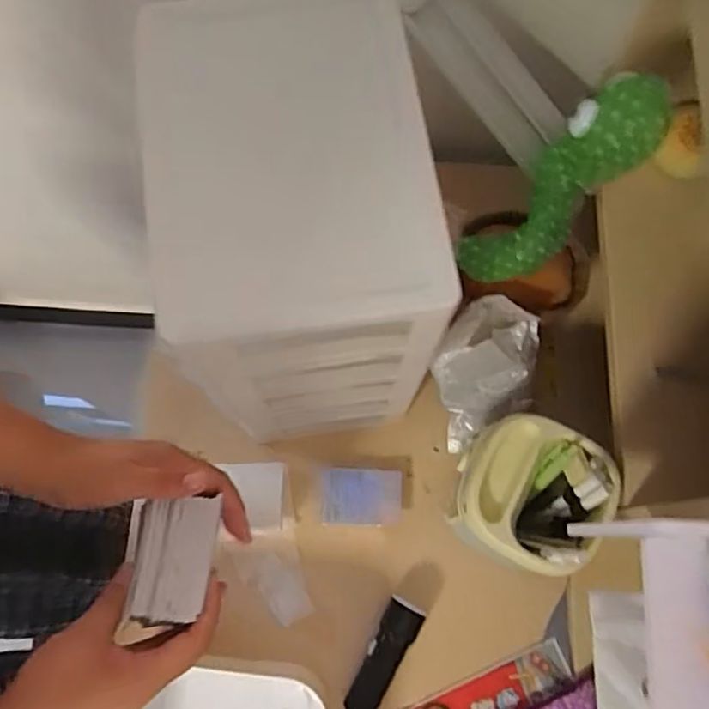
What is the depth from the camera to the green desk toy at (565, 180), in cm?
40.0
